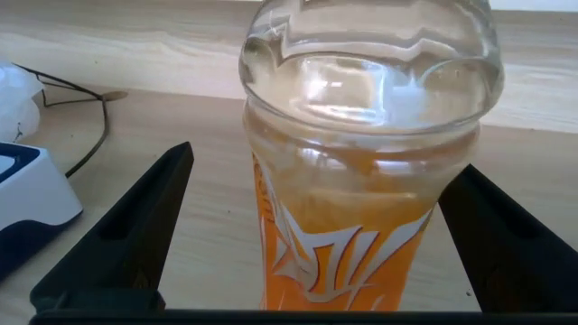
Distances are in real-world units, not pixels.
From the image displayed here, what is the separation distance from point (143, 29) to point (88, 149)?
0.233 meters

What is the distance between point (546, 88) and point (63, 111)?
2.266ft

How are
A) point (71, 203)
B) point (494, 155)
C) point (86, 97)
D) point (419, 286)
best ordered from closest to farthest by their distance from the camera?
point (419, 286)
point (71, 203)
point (494, 155)
point (86, 97)

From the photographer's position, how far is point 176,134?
0.411 metres

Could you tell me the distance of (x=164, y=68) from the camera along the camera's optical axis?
0.519m

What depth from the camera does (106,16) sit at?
0.496 metres

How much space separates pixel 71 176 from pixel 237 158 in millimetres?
184

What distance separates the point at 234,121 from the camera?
44.2 cm

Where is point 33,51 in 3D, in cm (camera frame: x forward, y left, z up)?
(57.3, 49.7, 20.8)

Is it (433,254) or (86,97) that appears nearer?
(433,254)

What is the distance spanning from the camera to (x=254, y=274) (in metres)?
0.226

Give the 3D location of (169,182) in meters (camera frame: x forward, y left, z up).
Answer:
(0.098, 0.040, -0.008)

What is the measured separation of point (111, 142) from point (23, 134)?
0.100m

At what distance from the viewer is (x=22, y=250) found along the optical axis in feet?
0.729

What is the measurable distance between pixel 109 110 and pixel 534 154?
0.598 metres

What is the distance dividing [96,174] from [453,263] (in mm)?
367

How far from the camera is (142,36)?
19.67 inches

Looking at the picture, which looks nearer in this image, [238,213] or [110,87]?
[238,213]

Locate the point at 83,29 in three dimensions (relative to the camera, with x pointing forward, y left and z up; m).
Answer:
(0.518, 0.362, 0.227)

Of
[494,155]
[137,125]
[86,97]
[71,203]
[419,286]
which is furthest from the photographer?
[86,97]

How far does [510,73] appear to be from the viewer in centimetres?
37.6

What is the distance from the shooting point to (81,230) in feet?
0.862
